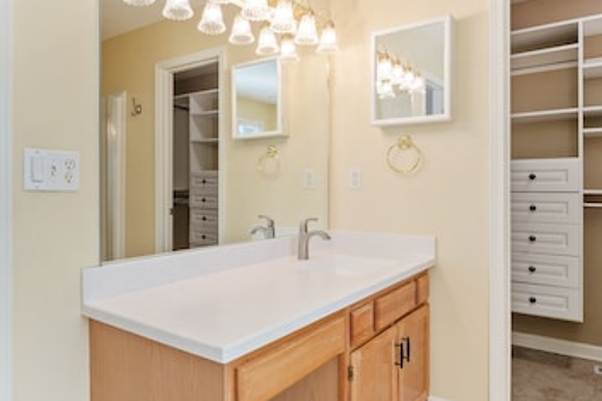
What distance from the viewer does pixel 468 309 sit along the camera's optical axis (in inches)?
80.1

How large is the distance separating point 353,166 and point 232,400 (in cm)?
155

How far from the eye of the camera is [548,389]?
7.88 ft

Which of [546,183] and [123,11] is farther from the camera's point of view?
[546,183]

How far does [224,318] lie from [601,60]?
2.64 meters

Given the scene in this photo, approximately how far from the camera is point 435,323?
213 centimetres

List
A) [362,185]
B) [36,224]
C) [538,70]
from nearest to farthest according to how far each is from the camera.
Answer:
[36,224] → [362,185] → [538,70]

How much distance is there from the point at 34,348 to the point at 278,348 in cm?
69

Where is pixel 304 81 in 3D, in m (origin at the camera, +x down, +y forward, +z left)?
(-0.65, 2.27, -0.02)

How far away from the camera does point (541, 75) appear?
114 inches

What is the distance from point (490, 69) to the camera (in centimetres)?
193

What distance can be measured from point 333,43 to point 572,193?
5.59 feet

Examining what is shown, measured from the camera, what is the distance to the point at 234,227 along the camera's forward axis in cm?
192

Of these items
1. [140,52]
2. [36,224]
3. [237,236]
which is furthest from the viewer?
[237,236]

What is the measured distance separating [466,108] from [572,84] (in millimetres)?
1312

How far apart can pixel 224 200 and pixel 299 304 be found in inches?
29.8

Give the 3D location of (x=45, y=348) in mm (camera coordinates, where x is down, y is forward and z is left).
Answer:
(423, 1224, 728)

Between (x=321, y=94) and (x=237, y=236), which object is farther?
(x=321, y=94)

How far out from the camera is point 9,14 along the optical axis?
1.14 m

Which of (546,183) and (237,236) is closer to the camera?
(237,236)

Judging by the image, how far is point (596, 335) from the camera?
2.79m

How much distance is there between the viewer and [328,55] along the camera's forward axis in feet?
7.85

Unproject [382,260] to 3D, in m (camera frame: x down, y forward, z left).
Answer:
(0.30, 2.15, -0.42)
